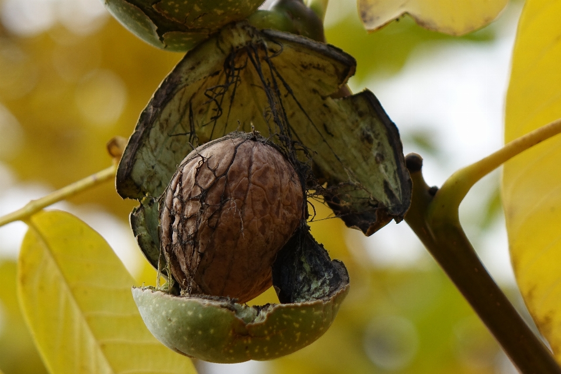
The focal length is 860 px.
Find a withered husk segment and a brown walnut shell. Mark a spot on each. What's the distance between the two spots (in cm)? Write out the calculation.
Withered husk segment: pixel (280, 115), depth ≈ 21.1 cm
Brown walnut shell: pixel (229, 215), depth ≈ 18.1 cm
Offset across the image ≈ 2.6 cm
Depth offset = 21.1 − 18.1 = 3.0 cm
Total distance = √(offset across the image² + depth offset²) = √(2.6² + 3.0²) = 4.0 cm
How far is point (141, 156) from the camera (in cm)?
19.7
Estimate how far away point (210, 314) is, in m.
0.163
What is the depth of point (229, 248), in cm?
18.0
